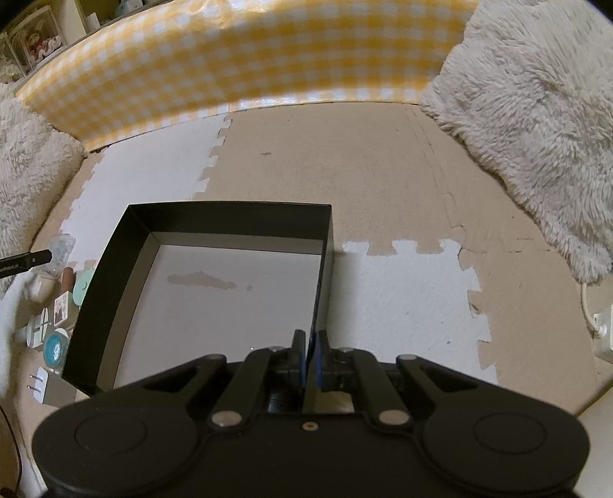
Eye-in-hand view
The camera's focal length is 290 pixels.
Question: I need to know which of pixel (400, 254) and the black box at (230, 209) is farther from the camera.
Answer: Pixel (400, 254) lies farther out.

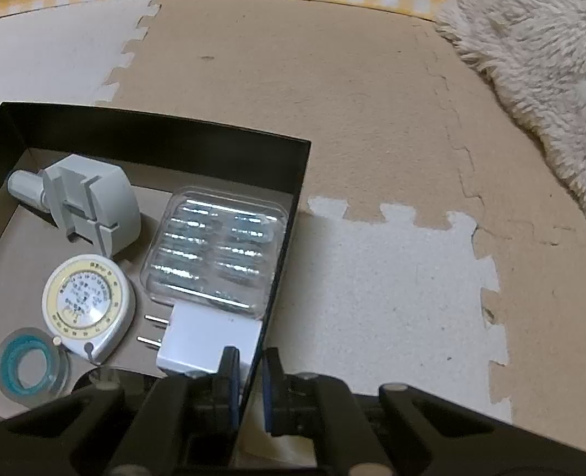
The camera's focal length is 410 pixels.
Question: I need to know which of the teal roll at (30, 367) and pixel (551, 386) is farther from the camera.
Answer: Pixel (551, 386) lies farther out.

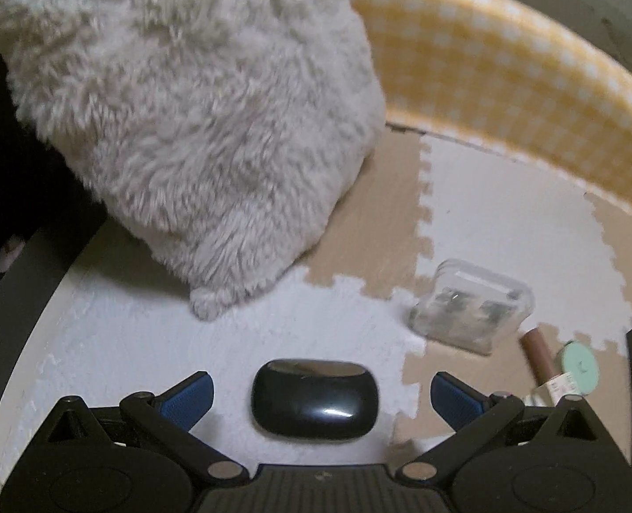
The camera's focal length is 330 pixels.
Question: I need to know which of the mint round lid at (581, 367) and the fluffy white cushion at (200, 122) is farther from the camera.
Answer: The mint round lid lies farther out.

